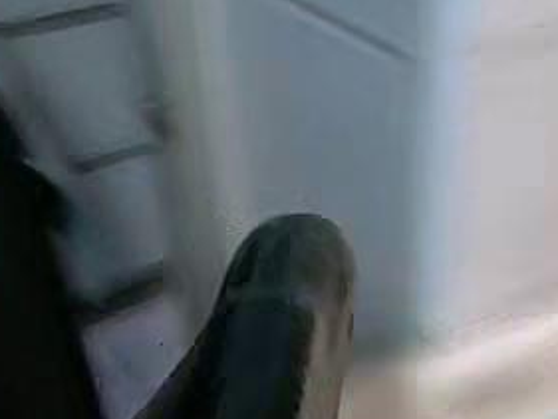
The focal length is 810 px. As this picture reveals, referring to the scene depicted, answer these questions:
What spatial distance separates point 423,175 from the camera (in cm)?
23.8

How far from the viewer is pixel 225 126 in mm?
331

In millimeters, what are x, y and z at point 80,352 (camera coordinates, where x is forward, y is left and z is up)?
(481, 110, -81)

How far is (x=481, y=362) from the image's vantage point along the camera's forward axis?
0.281 metres

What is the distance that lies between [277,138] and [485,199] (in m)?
0.081

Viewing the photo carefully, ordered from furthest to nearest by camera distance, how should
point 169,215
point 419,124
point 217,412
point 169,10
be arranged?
point 169,215, point 169,10, point 419,124, point 217,412

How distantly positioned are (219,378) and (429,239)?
0.194m

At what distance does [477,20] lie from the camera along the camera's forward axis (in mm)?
220

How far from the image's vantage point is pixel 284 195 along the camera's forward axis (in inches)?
12.04

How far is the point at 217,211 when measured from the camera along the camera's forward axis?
360mm

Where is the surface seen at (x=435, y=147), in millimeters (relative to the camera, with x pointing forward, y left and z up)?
(235, -47, 18)

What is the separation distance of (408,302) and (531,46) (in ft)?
0.301

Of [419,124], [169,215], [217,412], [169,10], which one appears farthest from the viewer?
[169,215]

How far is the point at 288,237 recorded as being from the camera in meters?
0.094

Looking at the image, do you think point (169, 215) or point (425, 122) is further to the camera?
point (169, 215)

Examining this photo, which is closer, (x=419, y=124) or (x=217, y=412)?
(x=217, y=412)

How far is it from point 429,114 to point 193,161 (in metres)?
0.155

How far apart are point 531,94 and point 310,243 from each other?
17.4cm

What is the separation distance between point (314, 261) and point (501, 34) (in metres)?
0.161

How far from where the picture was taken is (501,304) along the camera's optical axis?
288 mm

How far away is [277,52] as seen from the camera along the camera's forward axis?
10.92 inches

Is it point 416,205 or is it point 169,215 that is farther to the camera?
point 169,215

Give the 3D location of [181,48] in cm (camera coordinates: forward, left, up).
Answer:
(33.3, 3.8, 6.4)
